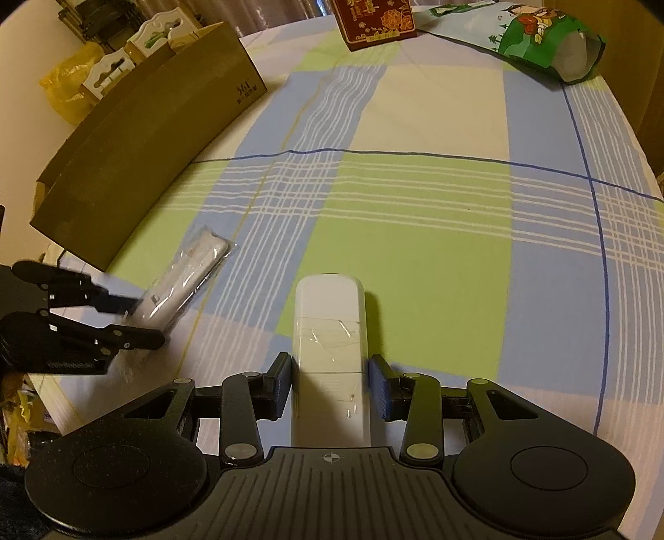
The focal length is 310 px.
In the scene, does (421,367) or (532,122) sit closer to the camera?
(421,367)

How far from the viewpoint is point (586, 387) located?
0.132 metres

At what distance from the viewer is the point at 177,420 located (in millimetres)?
66

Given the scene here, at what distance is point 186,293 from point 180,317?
2.3 cm

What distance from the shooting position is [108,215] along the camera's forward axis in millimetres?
294

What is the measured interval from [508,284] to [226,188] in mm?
277

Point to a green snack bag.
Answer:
[547, 37]

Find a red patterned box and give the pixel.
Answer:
(375, 18)

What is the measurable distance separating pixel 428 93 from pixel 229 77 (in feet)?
0.808

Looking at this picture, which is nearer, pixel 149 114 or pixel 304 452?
pixel 304 452

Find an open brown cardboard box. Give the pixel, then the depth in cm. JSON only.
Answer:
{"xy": [145, 158], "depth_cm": 29.6}

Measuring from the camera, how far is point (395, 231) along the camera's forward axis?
219 millimetres

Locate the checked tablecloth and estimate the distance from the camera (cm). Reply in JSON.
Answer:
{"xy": [415, 232], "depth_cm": 21.3}

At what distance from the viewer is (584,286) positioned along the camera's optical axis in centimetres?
15.5

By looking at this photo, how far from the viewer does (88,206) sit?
10.46 inches

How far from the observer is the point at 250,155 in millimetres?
312

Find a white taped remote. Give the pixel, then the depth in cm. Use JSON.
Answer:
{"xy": [329, 327], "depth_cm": 14.5}

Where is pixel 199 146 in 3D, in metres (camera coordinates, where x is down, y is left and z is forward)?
(-0.182, 0.170, 0.345)

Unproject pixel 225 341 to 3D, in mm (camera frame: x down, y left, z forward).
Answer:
(41, 80, 224)

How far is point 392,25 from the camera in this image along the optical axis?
1.040ft

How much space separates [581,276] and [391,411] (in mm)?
170
